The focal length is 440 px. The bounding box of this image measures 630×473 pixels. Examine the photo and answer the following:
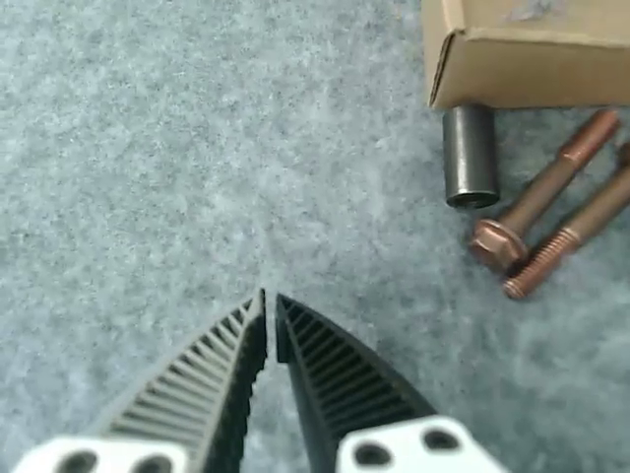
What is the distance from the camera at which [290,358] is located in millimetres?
111

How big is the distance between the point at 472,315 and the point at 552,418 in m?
0.04

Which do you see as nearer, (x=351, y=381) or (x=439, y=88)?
(x=351, y=381)

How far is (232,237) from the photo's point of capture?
0.553 ft

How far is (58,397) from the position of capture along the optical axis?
16.4 cm

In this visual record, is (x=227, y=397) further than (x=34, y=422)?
No

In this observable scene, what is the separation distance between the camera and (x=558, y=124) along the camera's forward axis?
167mm

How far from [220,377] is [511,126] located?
141 millimetres

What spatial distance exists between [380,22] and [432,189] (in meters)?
0.08

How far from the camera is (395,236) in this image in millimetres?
160

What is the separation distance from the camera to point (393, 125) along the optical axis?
17.2 centimetres

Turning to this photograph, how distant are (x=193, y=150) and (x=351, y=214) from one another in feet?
0.23

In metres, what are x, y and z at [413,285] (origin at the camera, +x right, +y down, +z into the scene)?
(0.035, 0.016, 0.155)

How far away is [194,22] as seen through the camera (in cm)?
20.3

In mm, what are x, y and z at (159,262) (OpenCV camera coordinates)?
(-59, 9, 170)

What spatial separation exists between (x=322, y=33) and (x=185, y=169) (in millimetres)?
82

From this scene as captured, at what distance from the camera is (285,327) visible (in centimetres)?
11.7

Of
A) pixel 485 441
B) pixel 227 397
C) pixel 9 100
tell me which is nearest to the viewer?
pixel 227 397

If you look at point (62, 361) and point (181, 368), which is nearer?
point (181, 368)

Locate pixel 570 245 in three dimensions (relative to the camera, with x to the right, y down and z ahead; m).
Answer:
(0.086, 0.002, 0.150)

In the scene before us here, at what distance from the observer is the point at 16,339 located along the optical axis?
0.565 ft

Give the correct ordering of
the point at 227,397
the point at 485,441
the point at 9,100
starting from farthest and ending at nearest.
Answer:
the point at 9,100 > the point at 485,441 > the point at 227,397
